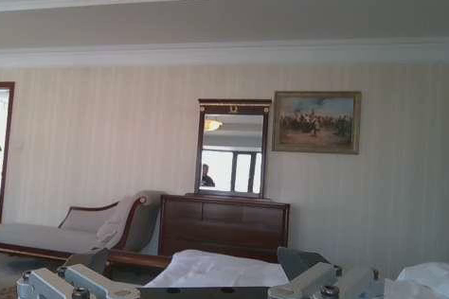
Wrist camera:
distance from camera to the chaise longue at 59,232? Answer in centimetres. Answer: 384 centimetres
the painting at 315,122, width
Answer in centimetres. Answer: 79 centimetres
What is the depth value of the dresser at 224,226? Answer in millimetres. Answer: 3301 millimetres
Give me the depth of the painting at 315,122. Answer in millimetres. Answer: 3610 millimetres
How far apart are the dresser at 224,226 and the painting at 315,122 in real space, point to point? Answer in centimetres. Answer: 137 centimetres
